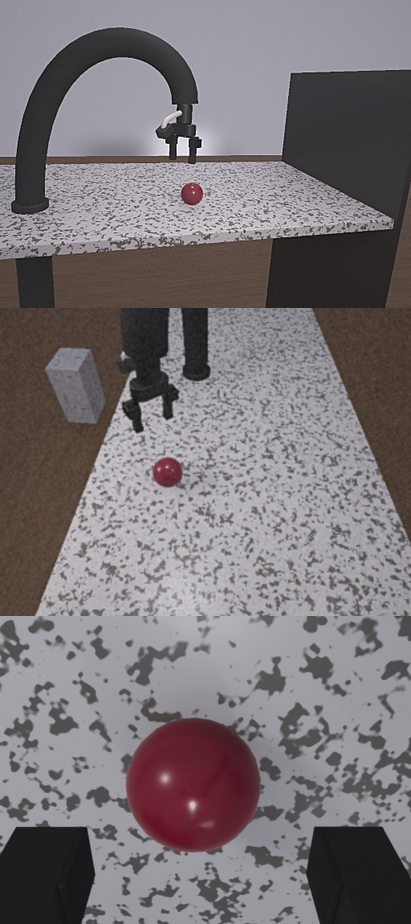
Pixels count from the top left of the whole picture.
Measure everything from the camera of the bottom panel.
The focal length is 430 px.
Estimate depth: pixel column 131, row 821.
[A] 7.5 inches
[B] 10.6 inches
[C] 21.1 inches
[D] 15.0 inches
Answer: B
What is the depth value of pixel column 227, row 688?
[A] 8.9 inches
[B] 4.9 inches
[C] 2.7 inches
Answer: A
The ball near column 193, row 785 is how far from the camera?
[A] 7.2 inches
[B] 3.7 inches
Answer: A
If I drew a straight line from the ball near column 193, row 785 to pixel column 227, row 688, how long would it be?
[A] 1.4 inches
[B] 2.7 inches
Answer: B
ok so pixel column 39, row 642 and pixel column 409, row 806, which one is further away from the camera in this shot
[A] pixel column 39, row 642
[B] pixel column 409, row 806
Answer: B
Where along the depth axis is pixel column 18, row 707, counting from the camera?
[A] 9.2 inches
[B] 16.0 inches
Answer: A
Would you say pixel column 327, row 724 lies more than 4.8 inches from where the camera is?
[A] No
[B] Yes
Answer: B
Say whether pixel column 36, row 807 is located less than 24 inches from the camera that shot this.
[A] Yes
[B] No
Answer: A
